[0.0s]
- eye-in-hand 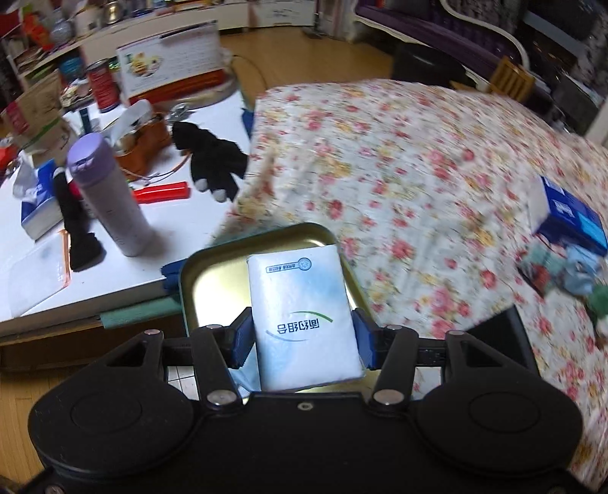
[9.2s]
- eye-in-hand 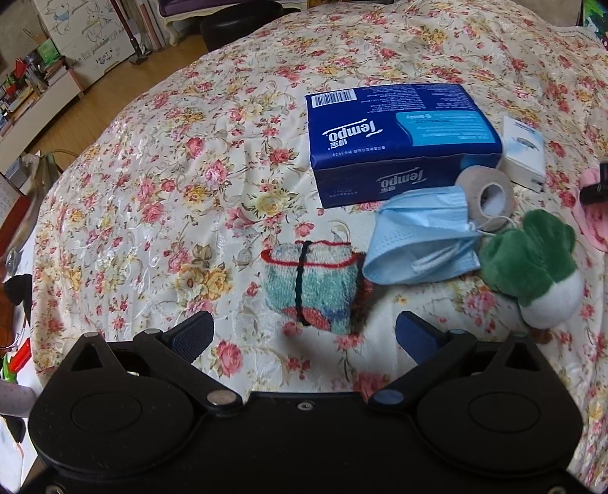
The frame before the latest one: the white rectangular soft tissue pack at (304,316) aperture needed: 5 cm
